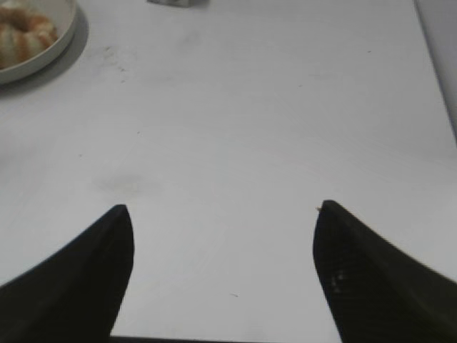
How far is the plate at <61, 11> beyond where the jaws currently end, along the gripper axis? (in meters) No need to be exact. The plate at <61, 11> is 0.37 meters ahead.
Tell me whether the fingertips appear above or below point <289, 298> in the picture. The fingertips appear above point <289, 298> in the picture.
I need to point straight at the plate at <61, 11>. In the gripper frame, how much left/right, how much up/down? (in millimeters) It's 195 millimeters to the left and 59 millimeters up in the gripper's frame.
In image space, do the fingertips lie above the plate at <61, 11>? No.
